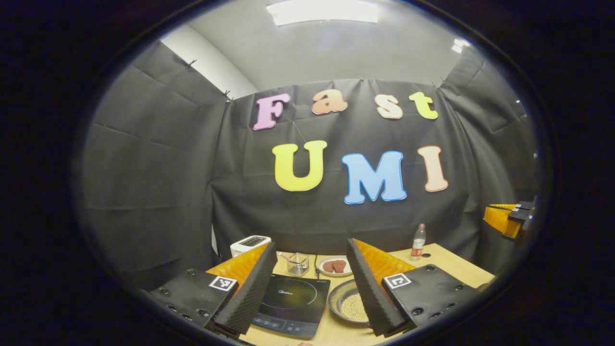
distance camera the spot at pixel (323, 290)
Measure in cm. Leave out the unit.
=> 39.8
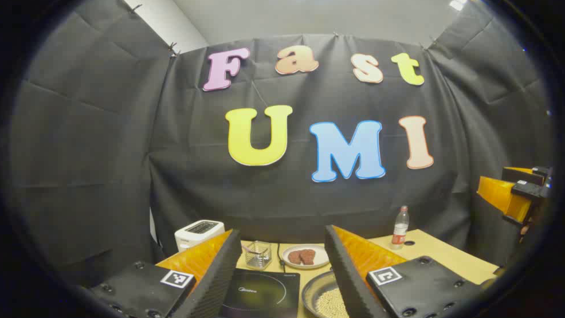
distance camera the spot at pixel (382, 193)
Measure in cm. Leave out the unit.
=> 80.7
